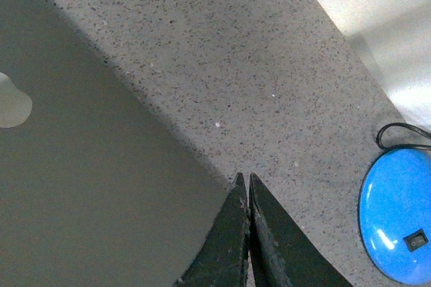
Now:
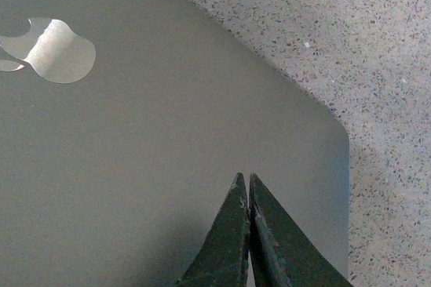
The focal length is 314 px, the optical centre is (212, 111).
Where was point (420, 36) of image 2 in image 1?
[315, 128]
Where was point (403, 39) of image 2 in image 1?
[300, 129]
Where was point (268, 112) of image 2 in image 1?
[170, 181]
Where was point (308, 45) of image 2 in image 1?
[218, 125]
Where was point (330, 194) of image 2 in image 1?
hidden
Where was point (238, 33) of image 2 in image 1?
[158, 108]
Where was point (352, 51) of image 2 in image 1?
[256, 134]
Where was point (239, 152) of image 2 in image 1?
[137, 214]
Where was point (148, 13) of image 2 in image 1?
[78, 82]
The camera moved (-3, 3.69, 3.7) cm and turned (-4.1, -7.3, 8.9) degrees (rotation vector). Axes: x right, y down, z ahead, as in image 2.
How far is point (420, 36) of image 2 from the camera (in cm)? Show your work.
Match in image 1: (315, 128)
Lens distortion: small
With the camera's turn undone = (315, 128) rotated by (4.1, 7.3, -8.9) degrees = (361, 86)
Parallax in x = 361 - 420 = -59 px
Pixels from centre = 361 - 212 = 149 px
Depth = (focal length * move right - pixels from centre * move ahead) / parallax = (314 * (-3) - 149 * 3.7) / (-59) = (-942 - 551.3) / (-59) = -1493.3 / (-59) = 25.3 cm
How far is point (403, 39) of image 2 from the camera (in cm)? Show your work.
Match in image 1: (300, 129)
Lens distortion: small
With the camera's turn undone = (300, 129) rotated by (4.1, 7.3, -8.9) degrees = (345, 89)
Parallax in x = 345 - 403 = -58 px
Pixels from centre = 345 - 212 = 133 px
Depth = (focal length * move right - pixels from centre * move ahead) / parallax = (314 * (-3) - 133 * 3.7) / (-58) = (-942 - 492.1) / (-58) = -1434.1 / (-58) = 24.7 cm
